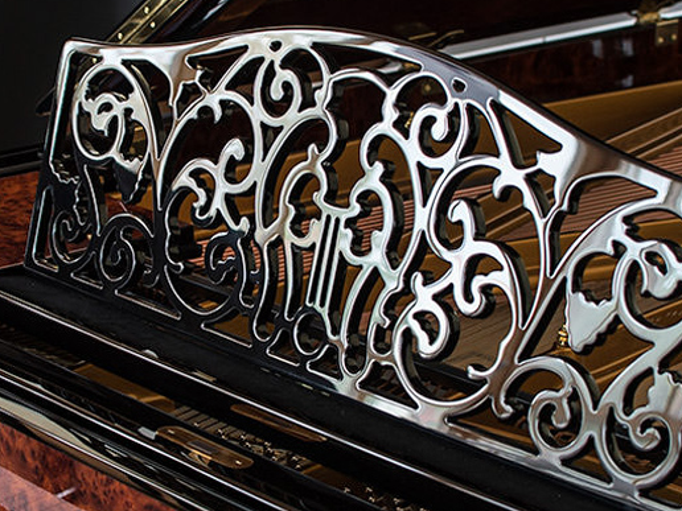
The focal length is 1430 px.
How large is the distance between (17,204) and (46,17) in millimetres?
2144

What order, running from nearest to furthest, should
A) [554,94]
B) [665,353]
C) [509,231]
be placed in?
[665,353] → [509,231] → [554,94]

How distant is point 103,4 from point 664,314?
9.11ft

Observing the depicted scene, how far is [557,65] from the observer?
10.5ft

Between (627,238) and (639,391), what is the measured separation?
410 mm

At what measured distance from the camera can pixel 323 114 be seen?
1495 millimetres

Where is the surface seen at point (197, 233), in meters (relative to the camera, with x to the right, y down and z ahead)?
(-0.20, -0.03, 2.04)

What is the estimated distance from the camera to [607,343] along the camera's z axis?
68.9 inches

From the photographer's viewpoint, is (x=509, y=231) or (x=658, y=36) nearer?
(x=509, y=231)

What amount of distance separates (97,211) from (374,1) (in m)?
1.03

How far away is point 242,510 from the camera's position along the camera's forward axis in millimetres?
1406

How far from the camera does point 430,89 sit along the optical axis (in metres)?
2.87

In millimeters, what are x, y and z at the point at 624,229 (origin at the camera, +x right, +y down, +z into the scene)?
(251, -24, 1294)

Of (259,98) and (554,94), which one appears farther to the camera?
(554,94)

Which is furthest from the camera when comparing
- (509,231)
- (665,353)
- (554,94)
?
(554,94)

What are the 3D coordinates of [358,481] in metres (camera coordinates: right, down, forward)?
(0.02, 0.23, 1.48)

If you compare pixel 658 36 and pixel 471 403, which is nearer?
pixel 471 403

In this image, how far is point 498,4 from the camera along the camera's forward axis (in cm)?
299

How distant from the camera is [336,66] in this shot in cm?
151

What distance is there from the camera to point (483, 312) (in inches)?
54.3

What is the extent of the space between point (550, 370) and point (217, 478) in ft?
1.19

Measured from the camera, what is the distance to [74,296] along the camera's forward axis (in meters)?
1.80

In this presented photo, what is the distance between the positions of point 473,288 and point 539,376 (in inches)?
12.1
